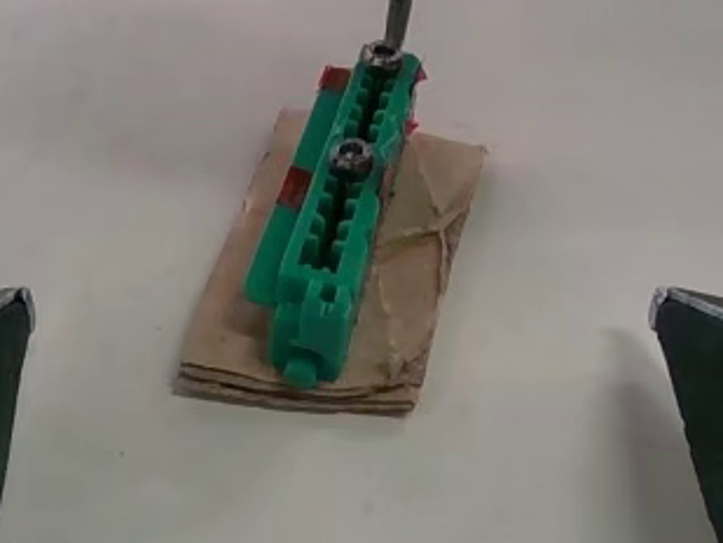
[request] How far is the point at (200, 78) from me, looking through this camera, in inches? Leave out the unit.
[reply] 5.6
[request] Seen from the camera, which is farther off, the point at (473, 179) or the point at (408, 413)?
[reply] point at (473, 179)
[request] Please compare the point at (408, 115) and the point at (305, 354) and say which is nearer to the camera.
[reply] point at (305, 354)
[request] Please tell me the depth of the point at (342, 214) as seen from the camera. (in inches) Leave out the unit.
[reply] 4.3
